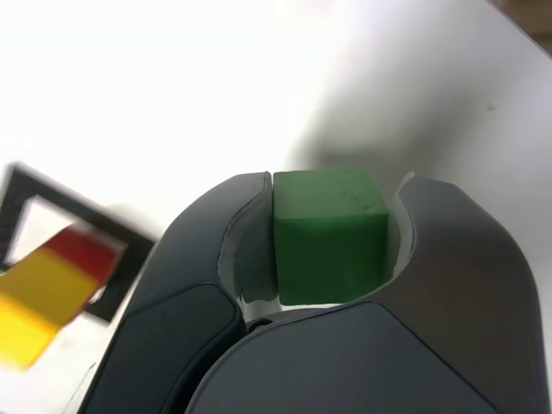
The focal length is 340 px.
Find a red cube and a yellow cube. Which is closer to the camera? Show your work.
Red cube: pixel (84, 253), depth: about 22.8 cm
Yellow cube: pixel (35, 297), depth: about 17.7 cm
Depths: 17.7 < 22.8
Closer: yellow cube
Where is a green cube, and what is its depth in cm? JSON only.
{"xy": [329, 235], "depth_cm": 10.7}
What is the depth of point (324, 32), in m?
0.182
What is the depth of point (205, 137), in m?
0.208
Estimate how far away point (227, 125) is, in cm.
20.5
